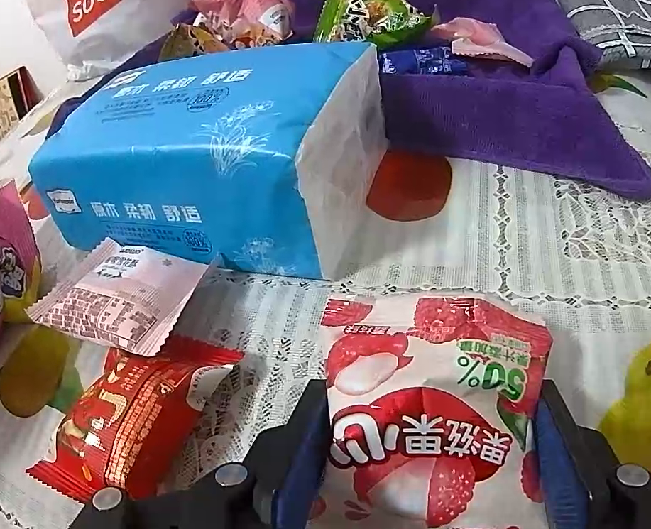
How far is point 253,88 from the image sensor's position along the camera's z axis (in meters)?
0.147

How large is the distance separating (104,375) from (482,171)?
0.559 ft

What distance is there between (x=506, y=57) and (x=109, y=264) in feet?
0.786

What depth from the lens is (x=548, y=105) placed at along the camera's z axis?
0.159 m

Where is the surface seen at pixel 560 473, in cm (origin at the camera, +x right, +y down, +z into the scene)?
(4.8, 4.5, 7.5)

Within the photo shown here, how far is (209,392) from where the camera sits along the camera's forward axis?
0.417 feet

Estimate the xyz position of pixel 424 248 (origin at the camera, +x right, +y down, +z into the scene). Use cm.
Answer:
(3.7, -0.6, 16.0)

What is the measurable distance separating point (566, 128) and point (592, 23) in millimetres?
143

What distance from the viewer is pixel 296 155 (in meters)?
0.124

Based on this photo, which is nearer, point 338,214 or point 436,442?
point 436,442

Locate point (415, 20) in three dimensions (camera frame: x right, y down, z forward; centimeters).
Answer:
(4.8, -15.2, 23.9)

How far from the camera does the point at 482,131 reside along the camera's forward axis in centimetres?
18.0

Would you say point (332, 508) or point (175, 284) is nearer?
point (332, 508)

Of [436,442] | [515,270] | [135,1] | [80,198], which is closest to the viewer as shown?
[436,442]

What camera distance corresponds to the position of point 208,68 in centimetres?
17.3

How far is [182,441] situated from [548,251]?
142mm

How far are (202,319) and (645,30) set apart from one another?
12.49 inches

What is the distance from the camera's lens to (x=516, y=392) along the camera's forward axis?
9.5 centimetres

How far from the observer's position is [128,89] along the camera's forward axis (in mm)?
183

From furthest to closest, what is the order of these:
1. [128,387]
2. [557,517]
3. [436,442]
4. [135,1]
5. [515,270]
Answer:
[135,1], [515,270], [128,387], [436,442], [557,517]

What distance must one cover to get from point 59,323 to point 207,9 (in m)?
0.263

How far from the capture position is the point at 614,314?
0.404 ft

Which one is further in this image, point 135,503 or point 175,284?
point 175,284
